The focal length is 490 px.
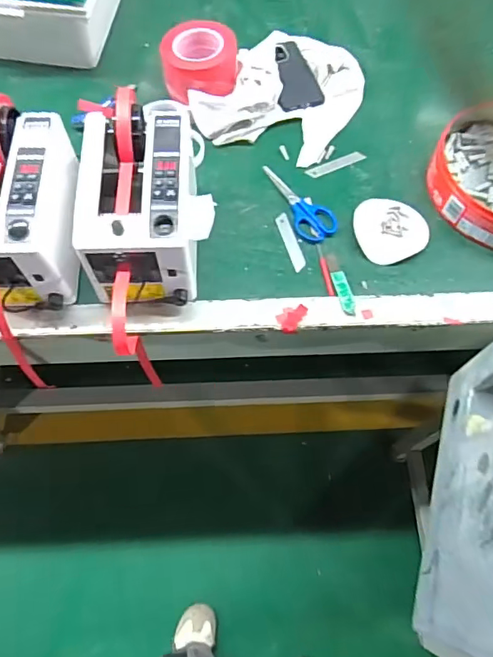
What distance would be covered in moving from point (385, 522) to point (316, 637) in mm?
305

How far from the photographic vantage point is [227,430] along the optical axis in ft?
4.087

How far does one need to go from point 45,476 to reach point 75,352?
0.543 m

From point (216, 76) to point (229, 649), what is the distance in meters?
1.186

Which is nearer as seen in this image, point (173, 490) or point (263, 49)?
point (263, 49)

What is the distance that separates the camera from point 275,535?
1221 millimetres

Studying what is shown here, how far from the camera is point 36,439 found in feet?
4.329

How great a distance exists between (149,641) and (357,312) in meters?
0.929

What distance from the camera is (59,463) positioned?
1136mm

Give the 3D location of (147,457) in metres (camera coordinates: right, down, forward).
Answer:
(-0.235, 0.307, 1.171)

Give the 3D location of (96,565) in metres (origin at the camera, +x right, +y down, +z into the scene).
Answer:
(-0.346, 0.545, 1.133)

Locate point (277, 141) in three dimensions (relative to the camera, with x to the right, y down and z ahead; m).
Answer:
(0.050, -0.303, 0.799)

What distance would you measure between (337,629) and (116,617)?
509mm

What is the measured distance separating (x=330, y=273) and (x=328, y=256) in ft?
0.103

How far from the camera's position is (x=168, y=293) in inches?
25.74

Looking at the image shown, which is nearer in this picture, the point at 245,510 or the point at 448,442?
the point at 448,442

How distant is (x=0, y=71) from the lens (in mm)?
869

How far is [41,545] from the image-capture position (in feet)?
3.670

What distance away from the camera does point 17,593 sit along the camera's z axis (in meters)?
1.091

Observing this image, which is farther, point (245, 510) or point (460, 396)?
point (245, 510)

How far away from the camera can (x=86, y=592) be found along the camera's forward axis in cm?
112.3

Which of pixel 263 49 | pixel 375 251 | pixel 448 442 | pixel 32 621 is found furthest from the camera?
pixel 32 621

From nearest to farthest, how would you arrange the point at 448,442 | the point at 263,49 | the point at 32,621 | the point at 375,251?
the point at 448,442 → the point at 375,251 → the point at 263,49 → the point at 32,621
